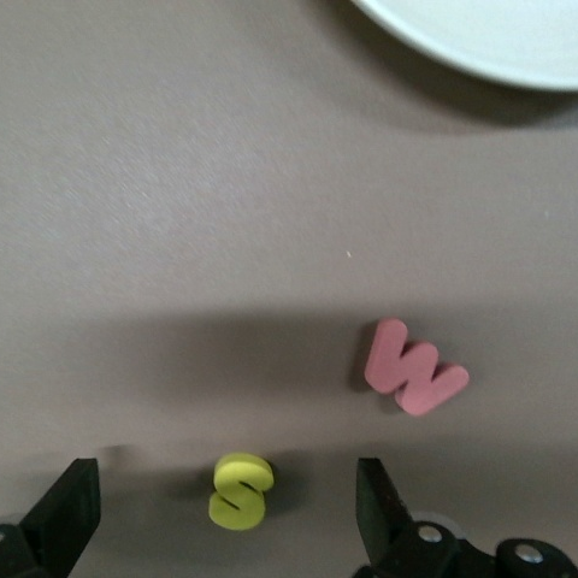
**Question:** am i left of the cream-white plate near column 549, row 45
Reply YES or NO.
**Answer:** YES.

